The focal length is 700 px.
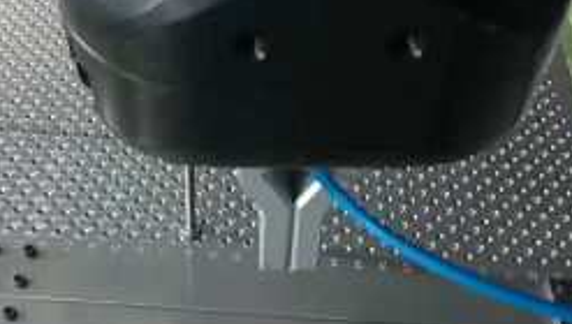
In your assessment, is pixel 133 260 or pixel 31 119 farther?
pixel 31 119

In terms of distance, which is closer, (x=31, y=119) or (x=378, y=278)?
(x=378, y=278)

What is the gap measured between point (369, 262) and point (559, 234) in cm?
16.9

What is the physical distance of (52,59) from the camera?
0.741 metres

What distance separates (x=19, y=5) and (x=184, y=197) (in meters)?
0.358

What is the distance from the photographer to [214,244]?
1.895ft

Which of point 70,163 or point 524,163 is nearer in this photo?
point 70,163

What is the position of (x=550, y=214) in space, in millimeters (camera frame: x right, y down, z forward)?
(229, 46, 631)

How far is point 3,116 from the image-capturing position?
670 mm

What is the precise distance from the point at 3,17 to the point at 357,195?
456mm

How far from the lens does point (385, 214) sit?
61.7cm

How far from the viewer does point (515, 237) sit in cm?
60.9

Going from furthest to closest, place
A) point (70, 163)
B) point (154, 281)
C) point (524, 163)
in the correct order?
point (524, 163) > point (70, 163) > point (154, 281)

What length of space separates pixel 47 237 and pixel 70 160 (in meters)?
0.092

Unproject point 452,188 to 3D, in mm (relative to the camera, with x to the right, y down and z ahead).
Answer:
(149, 24, 645)

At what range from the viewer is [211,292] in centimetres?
54.3

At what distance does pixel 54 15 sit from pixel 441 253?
19.88 inches

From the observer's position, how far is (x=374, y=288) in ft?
1.833

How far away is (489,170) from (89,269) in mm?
372

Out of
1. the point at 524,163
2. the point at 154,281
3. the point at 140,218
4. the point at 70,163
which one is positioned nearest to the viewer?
the point at 154,281

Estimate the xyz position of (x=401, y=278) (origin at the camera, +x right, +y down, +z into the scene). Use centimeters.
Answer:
(9.3, 9.4, 56.7)

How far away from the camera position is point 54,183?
61.2cm

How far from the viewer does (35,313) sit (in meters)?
0.513
